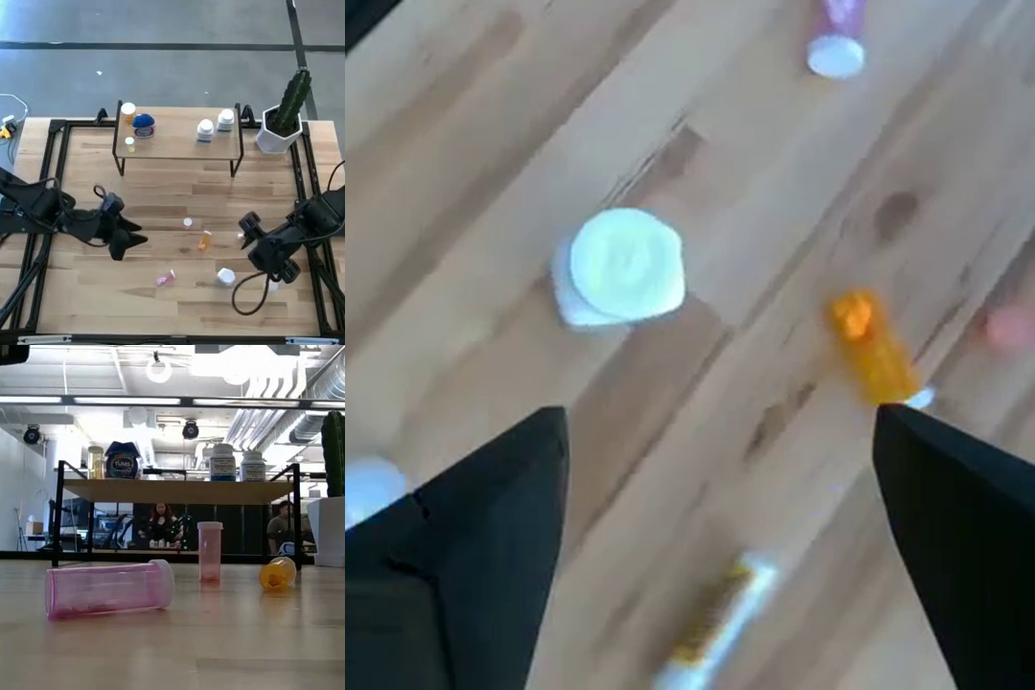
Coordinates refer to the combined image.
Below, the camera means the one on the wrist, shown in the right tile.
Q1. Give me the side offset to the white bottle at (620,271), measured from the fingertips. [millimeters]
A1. Approximately 28 millimeters left.

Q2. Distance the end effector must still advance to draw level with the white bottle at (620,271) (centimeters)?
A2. 13.3 centimeters in the pointing direction.

